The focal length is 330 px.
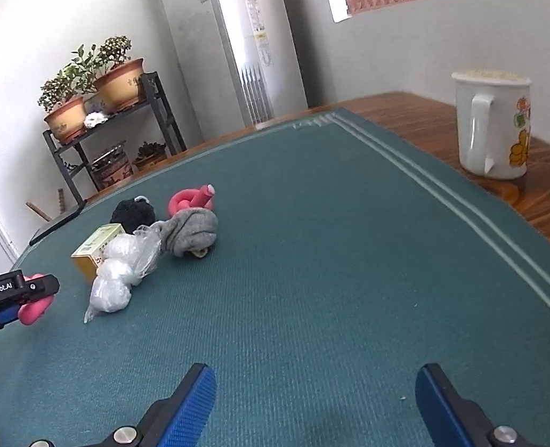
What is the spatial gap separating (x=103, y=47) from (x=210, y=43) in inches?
21.29

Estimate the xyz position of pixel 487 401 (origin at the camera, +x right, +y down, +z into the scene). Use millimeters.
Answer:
(95, 77, 108)

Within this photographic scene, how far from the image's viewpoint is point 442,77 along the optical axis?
53.2cm

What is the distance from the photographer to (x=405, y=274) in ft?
0.642

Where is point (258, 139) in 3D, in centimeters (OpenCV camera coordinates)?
(-3.1, -15.2, 58.2)

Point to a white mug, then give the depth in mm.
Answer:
(492, 123), 239 mm

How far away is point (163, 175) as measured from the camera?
0.592 meters

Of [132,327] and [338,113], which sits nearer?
[132,327]

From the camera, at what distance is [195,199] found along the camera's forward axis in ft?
1.092

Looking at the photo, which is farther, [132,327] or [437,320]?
[132,327]

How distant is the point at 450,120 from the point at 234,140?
391 mm

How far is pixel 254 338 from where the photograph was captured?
0.188 meters

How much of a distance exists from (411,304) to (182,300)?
0.167 metres

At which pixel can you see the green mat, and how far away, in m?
(322, 265), 0.229 m

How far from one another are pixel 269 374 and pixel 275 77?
1.289 m

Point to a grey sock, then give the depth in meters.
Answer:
(191, 233), 0.272 meters

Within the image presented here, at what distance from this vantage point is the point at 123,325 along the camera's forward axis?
241 millimetres

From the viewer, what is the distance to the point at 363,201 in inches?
11.37

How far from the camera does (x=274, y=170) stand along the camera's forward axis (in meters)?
0.418

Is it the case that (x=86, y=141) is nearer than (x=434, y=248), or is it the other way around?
(x=434, y=248)
